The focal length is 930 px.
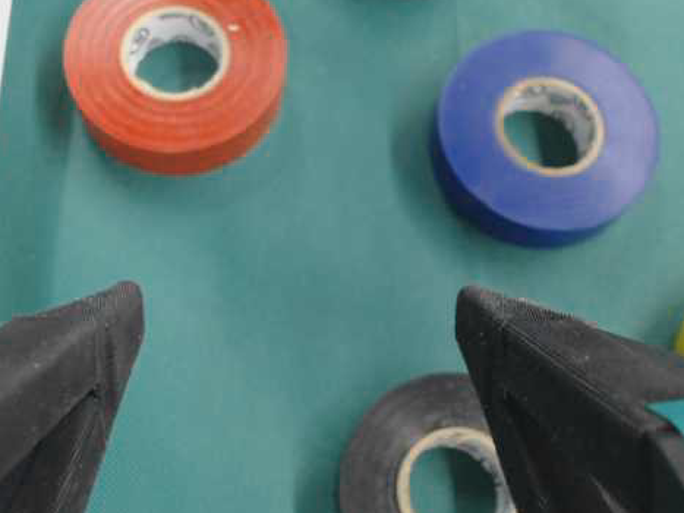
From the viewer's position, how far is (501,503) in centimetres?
28.5

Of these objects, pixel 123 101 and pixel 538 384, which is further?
pixel 123 101

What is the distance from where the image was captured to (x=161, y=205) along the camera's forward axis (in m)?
0.310

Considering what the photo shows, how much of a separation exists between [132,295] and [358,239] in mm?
161

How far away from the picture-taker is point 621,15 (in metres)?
0.359

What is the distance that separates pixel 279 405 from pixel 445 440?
52mm

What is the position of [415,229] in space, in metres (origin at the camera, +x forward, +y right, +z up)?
(0.318, 0.025, 0.009)

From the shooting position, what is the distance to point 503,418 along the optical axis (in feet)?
0.471

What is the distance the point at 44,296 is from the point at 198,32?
4.17 inches

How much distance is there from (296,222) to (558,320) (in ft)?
0.609

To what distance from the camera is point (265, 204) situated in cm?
31.4

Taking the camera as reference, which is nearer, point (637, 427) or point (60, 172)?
point (637, 427)

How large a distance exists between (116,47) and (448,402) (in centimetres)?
15.8

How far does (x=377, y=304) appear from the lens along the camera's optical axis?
12.06 inches

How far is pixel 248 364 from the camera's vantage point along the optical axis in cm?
29.4

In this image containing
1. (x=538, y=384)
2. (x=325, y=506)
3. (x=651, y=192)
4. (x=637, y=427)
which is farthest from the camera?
(x=651, y=192)

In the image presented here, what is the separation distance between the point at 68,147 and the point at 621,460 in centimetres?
25.5

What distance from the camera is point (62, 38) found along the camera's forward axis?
328 mm

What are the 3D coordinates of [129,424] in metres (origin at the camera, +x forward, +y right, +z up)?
(0.283, -0.065, -0.052)

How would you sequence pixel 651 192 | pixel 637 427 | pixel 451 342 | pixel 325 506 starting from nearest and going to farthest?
pixel 637 427 < pixel 325 506 < pixel 451 342 < pixel 651 192

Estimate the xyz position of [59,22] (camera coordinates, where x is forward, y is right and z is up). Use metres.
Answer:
(0.330, -0.101, 0.084)

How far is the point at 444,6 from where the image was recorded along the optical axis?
13.84 inches

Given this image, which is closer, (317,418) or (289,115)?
(317,418)
